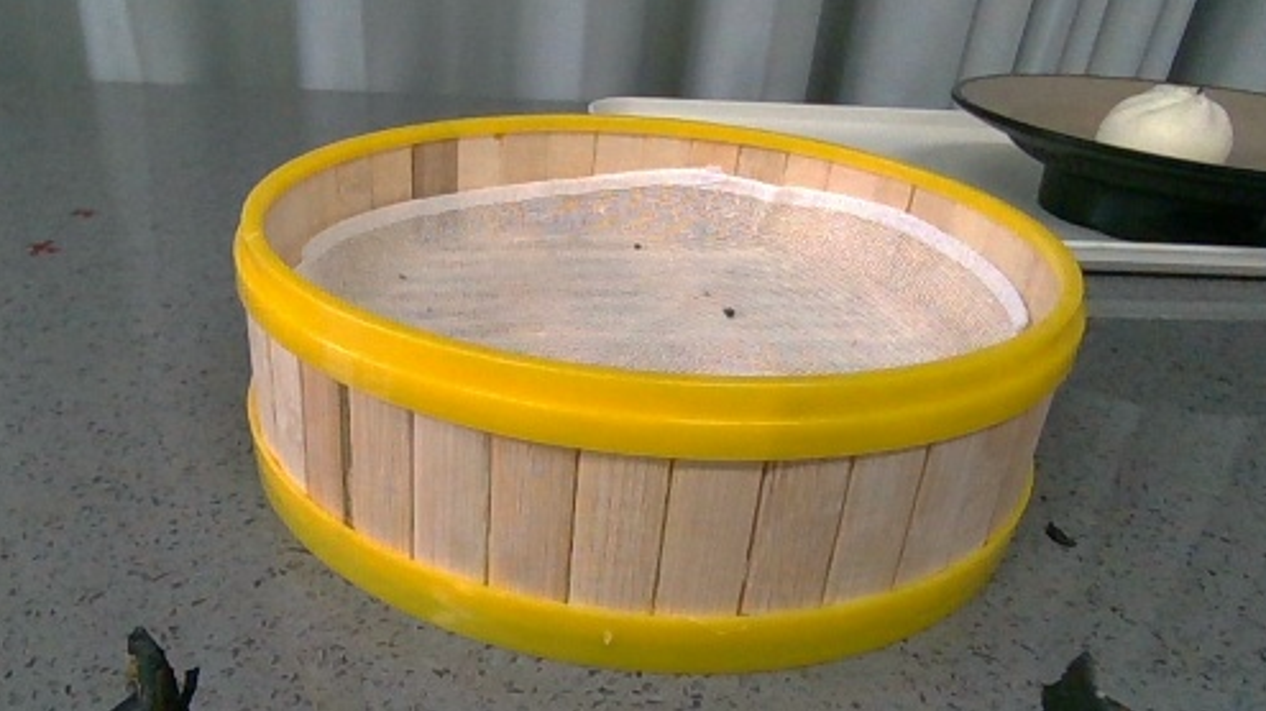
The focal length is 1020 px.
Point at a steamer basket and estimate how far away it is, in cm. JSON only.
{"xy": [586, 512], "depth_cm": 19.6}
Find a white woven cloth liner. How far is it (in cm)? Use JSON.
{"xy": [689, 269], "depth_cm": 34.4}
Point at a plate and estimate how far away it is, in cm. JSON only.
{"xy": [1126, 193], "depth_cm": 45.9}
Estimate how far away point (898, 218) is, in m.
0.326
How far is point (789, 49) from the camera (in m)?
0.705
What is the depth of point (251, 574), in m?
0.237
